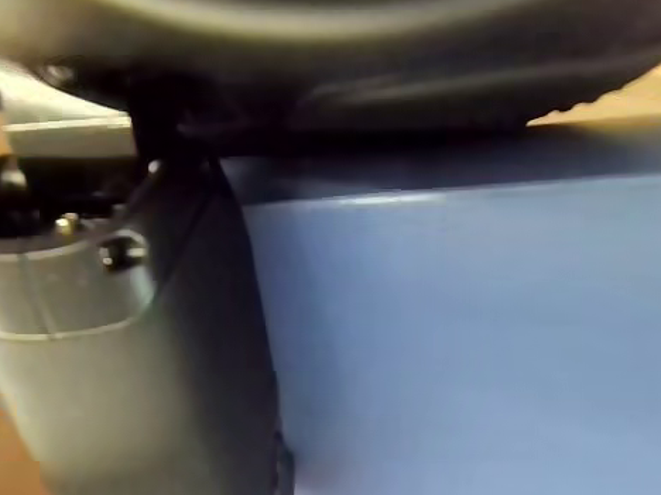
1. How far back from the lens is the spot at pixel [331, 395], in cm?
Around 8.6 cm.
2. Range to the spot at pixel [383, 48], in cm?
Around 4.8 cm.
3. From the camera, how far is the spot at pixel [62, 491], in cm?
Around 5.8 cm.
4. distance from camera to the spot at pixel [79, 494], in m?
Around 0.058 m.
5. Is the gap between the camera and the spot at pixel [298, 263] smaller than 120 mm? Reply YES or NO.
YES.
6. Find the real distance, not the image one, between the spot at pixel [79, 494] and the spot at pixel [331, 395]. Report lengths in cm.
Around 4.6 cm.
